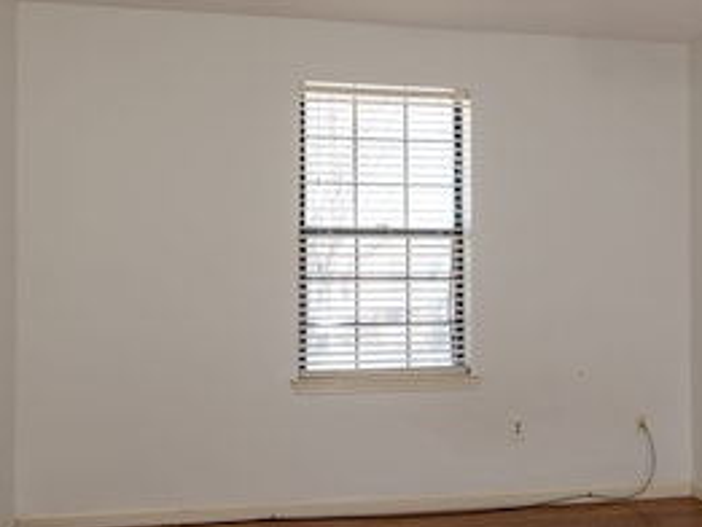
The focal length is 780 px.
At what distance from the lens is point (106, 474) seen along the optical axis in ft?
12.1

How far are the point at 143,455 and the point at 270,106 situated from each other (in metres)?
1.79

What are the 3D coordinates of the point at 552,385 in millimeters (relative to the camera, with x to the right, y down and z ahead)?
(1074, 648, 4064)

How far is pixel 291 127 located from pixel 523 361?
1695mm

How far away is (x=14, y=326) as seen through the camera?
3.59 metres

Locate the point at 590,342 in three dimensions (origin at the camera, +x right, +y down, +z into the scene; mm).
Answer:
(1289, 426, 4114)

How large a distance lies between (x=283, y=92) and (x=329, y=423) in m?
1.66

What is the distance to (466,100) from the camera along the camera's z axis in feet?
13.2

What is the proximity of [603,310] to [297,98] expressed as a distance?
6.44 ft

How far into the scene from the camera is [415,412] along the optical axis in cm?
394

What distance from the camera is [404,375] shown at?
3.95m

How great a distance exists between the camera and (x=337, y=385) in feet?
12.7

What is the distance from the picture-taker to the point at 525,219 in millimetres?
4070

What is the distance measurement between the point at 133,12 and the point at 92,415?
1.92m

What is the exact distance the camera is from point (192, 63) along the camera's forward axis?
380cm

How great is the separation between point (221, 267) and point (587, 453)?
84.5 inches

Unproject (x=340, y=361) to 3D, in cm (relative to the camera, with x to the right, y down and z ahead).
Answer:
(-5, 50, 393)

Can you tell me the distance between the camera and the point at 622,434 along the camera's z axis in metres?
4.11
